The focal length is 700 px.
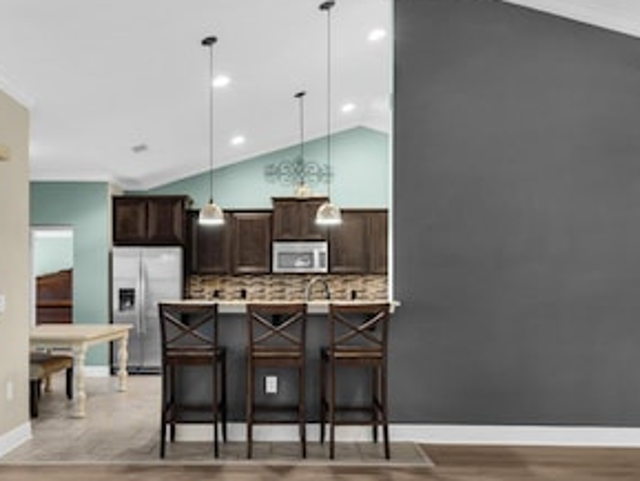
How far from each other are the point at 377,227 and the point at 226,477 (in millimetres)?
5663

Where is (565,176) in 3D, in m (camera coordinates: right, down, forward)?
(1.76, -0.45, 5.31)

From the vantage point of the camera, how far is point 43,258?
895 centimetres

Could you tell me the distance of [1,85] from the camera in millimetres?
4719

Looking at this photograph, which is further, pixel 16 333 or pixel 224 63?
pixel 224 63

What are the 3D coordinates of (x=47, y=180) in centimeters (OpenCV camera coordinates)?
(-350, -76, 869)

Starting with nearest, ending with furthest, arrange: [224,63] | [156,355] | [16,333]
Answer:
1. [16,333]
2. [224,63]
3. [156,355]

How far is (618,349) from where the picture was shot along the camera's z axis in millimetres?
5202

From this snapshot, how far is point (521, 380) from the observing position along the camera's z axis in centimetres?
513

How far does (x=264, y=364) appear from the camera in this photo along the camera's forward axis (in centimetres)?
486

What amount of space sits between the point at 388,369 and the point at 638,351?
5.92 ft

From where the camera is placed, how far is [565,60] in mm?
5367

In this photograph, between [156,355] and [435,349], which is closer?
[435,349]

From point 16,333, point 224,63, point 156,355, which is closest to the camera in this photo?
point 16,333

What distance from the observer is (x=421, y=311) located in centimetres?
513

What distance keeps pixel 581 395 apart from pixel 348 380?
5.49ft

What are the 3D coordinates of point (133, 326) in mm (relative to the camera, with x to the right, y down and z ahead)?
(-2361, 1095, 8550)

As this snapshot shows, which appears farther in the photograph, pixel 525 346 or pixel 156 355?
pixel 156 355

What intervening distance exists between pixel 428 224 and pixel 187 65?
7.84 feet

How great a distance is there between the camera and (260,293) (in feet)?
30.2

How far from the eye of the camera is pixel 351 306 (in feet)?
15.5

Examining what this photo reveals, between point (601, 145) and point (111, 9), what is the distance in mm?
3553

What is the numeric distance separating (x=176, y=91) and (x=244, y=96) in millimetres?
926
